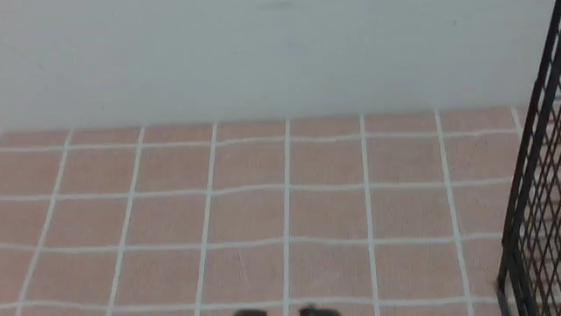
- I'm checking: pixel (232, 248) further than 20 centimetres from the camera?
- Yes
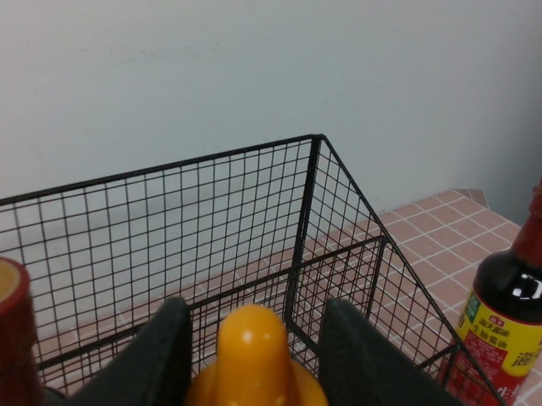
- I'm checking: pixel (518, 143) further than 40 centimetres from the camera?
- Yes
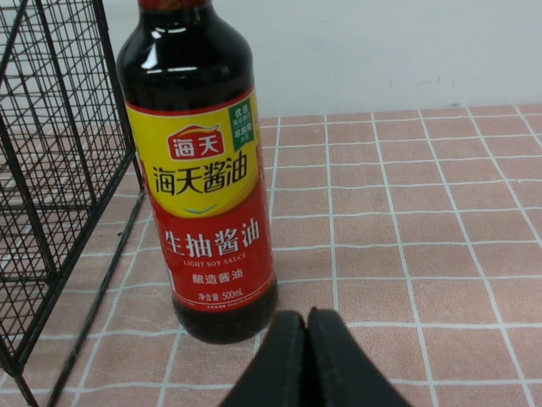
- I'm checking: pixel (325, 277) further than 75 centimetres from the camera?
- No
